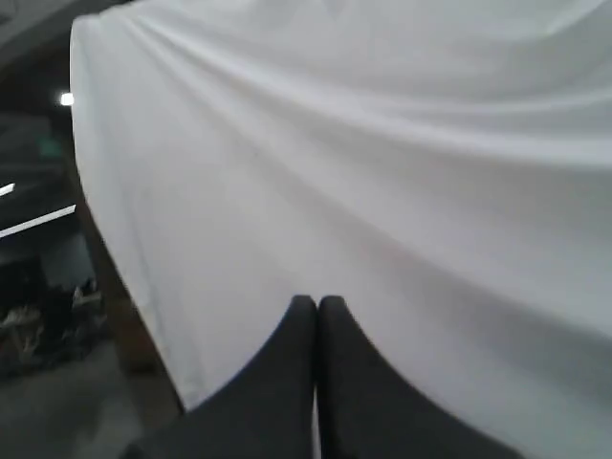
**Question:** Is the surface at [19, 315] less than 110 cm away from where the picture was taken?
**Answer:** no

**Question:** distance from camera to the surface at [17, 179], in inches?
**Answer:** 108.0 in or so.

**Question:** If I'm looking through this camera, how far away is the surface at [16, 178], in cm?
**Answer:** 274.4 cm, roughly.

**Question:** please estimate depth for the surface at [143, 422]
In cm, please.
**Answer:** It's 159.0 cm away.

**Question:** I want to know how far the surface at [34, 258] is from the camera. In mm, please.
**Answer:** About 2753 mm from the camera.

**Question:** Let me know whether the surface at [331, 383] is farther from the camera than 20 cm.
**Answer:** no

